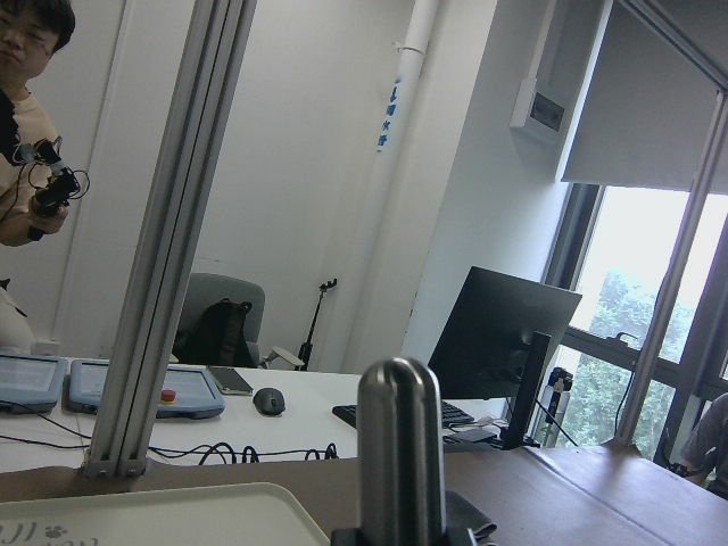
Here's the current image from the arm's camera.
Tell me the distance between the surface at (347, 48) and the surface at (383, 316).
4.7 feet
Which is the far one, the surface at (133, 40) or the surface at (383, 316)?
the surface at (383, 316)
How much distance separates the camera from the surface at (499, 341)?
4.2 feet
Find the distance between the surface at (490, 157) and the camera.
8.5 feet
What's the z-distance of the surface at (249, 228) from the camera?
9.0 feet
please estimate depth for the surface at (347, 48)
9.2 feet
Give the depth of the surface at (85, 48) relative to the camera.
7.2 feet
